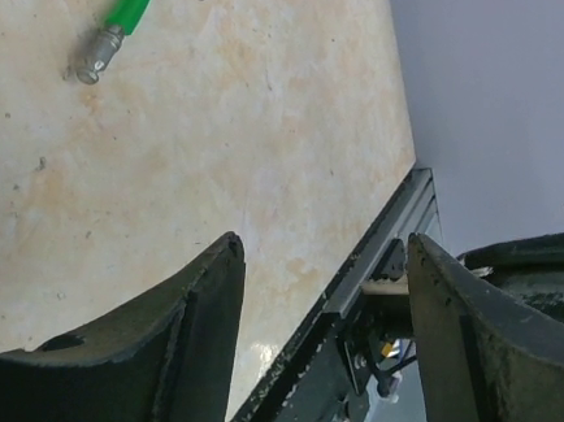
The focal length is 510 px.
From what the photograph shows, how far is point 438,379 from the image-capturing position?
4.20 inches

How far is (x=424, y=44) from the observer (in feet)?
2.28

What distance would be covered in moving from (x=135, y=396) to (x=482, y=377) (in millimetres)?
50

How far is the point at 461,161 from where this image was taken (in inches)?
29.44

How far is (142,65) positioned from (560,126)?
1.980ft

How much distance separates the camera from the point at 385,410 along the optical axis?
1.767 ft

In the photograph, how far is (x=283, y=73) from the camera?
0.39m

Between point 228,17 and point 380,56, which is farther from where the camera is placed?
point 380,56

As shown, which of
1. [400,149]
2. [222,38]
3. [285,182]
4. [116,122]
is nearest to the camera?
[116,122]

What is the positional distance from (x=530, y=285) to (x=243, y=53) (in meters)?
0.27

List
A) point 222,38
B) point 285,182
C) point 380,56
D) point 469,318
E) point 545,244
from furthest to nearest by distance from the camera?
1. point 380,56
2. point 285,182
3. point 222,38
4. point 545,244
5. point 469,318

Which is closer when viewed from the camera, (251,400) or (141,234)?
(141,234)

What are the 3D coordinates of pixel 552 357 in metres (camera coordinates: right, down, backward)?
(0.035, 0.019, -0.064)

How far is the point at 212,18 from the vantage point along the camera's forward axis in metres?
0.32

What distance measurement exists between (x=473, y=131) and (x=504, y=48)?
125 millimetres

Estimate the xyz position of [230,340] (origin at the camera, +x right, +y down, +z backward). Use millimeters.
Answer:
(-13, 33, -133)

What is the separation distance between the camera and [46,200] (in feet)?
0.72

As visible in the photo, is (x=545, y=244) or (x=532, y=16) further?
(x=532, y=16)

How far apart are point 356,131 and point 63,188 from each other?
1.154 ft

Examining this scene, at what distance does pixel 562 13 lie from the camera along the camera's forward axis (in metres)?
0.60

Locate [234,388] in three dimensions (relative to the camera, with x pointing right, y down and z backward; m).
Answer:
(-0.029, 0.111, -0.328)

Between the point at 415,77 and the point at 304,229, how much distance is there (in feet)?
1.35

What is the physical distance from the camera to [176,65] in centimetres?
28.8
